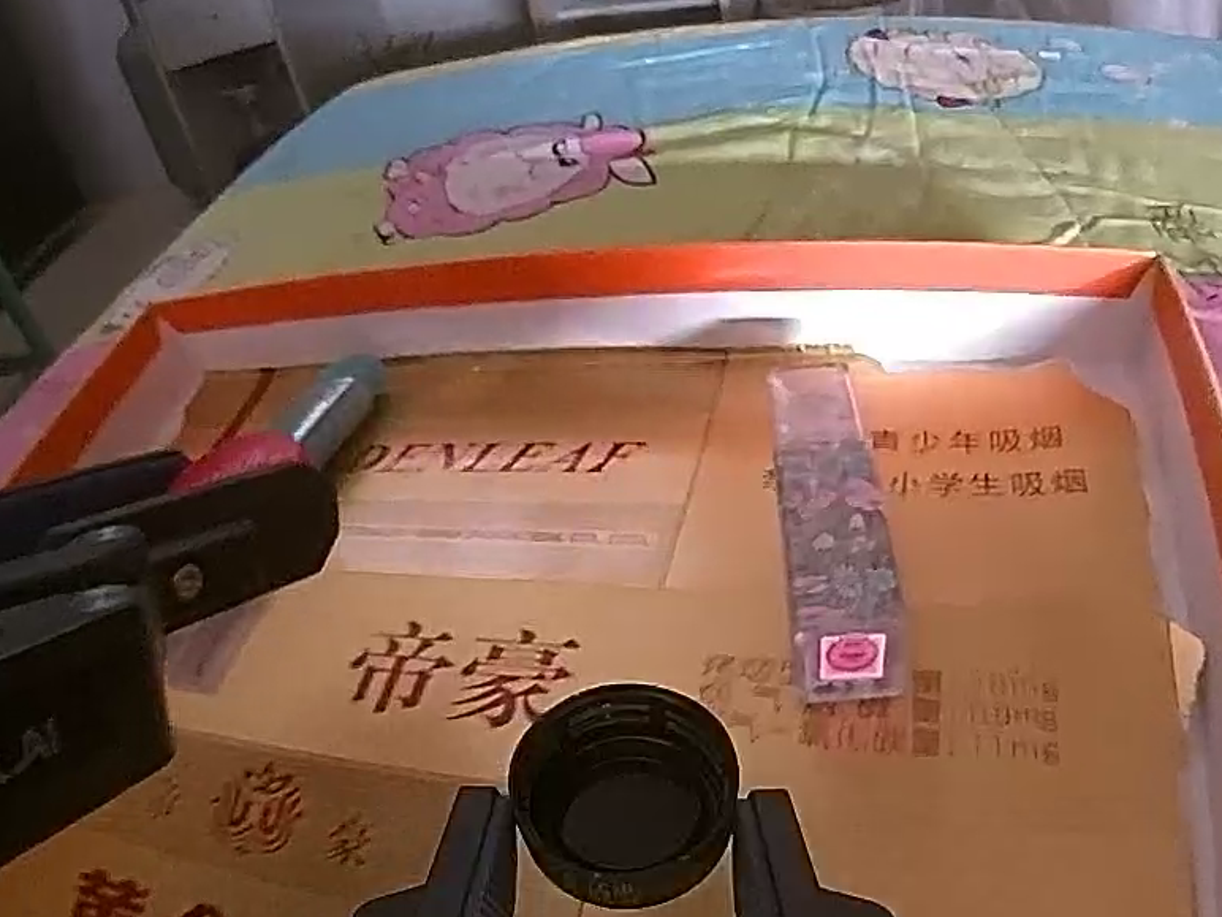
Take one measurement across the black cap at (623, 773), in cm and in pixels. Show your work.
True span ≈ 3.0 cm
Edges: (623, 683), (623, 906)
Span in the image = 906 - 683 = 223 px
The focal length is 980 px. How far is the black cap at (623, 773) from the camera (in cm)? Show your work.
Depth = focal length · true span / span in the image = 980 · 3.0 / 223 = 13.2 cm
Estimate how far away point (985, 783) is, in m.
0.158
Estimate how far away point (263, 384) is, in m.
0.293
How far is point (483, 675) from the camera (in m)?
0.192
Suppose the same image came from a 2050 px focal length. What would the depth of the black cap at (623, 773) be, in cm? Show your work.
Depth = focal length · true span / span in the image = 2050 · 3.0 / 223 = 27.6 cm
